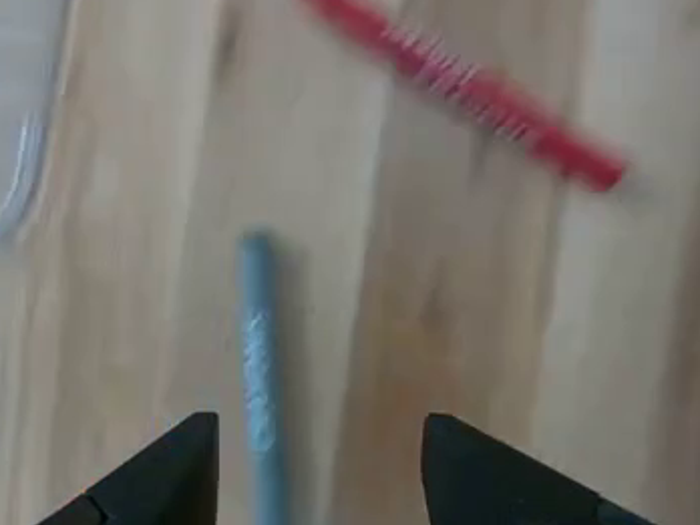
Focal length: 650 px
Prompt: If this photo were turned upside down, would the grey-blue crayon at pixel column 262, row 413 show up to the right or left of the red crayon at pixel column 459, row 79?
Response: right

Prompt: Turn the image upside down: which of the grey-blue crayon at pixel column 262, row 413 or the red crayon at pixel column 459, row 79 would now appear lower?
Response: the red crayon

Prompt: Which side of the image, right or left, is nearer to the red crayon at pixel column 459, row 79?
Response: right

Prompt: Moving your eyes downward from the top of the picture, which do you hit first: the grey-blue crayon at pixel column 262, row 413 or the red crayon at pixel column 459, row 79?
Response: the red crayon

